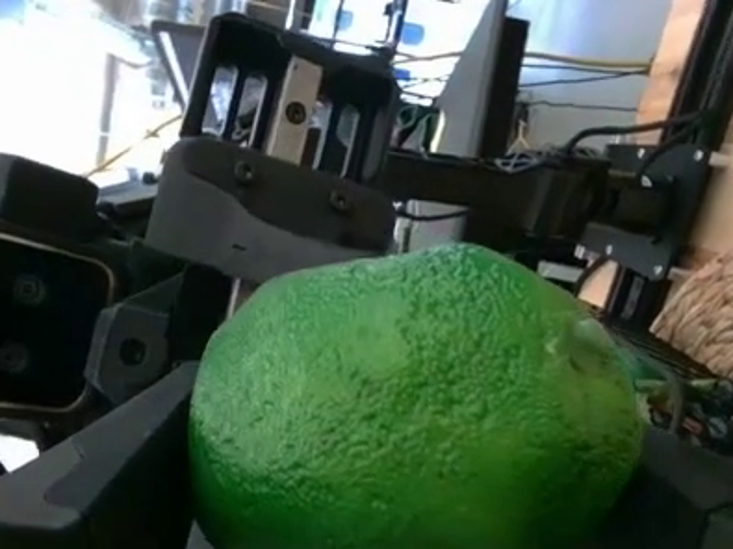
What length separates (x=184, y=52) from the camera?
0.925 metres

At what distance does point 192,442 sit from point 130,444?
11mm

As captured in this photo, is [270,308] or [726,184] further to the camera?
[726,184]

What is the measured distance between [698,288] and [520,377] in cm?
54.9

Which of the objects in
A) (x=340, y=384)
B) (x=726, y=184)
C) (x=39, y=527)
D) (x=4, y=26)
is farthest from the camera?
(x=4, y=26)

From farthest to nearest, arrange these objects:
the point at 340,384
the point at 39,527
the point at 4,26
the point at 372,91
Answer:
the point at 4,26
the point at 372,91
the point at 340,384
the point at 39,527

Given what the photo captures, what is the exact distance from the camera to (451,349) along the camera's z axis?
6.9 cm

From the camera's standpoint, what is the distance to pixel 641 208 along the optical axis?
23.61 inches

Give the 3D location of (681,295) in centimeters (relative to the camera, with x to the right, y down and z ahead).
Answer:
(28.0, 1.9, 57.1)

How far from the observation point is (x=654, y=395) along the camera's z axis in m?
0.378

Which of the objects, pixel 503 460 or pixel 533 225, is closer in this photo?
pixel 503 460

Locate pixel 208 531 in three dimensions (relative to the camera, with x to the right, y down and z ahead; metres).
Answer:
(-0.021, 0.034, 0.078)

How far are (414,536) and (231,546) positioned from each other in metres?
0.025

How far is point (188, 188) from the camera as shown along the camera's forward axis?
5.19 inches

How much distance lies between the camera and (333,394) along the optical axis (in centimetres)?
6.9

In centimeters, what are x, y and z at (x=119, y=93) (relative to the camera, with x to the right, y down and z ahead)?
(-168.5, -123.5, 394.5)

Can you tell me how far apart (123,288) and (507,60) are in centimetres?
93.8

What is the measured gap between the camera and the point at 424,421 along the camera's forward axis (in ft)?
0.218

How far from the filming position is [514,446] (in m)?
0.066

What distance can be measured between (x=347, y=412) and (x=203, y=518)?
0.028m

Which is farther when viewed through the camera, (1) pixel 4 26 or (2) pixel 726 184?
(1) pixel 4 26

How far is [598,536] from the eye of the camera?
78 millimetres

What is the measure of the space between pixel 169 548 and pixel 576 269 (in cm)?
82.1
